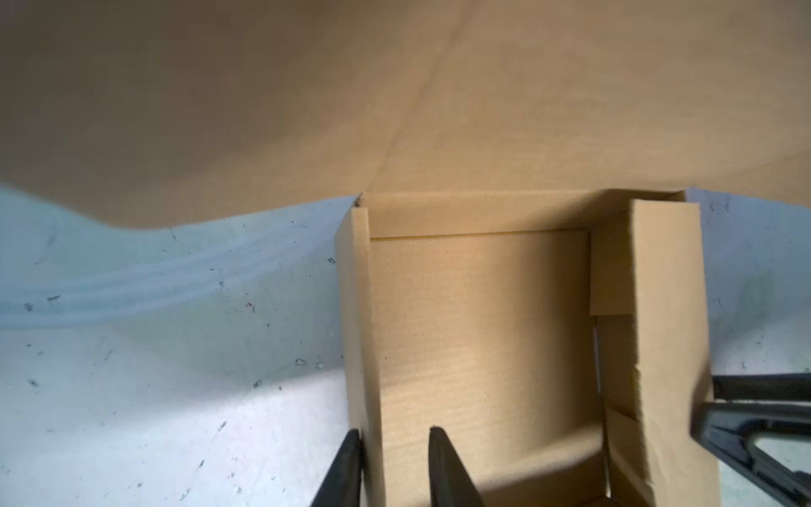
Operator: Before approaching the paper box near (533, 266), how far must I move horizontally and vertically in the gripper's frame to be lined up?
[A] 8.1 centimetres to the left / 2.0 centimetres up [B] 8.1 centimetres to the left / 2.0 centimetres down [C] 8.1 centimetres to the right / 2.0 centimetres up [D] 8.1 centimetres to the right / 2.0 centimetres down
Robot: C
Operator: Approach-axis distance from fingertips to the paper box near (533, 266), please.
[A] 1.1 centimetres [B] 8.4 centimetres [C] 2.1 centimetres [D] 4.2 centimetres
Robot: B
